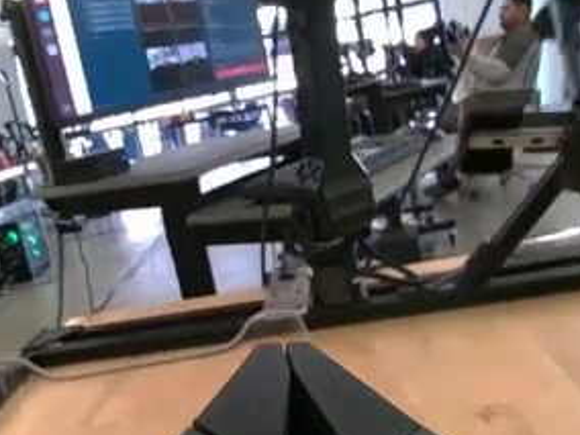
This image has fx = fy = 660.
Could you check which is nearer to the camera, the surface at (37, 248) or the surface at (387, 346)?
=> The surface at (387, 346) is in front.
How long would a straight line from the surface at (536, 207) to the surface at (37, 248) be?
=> roughly 4.44 m
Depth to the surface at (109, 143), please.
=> 1.38 m or so.
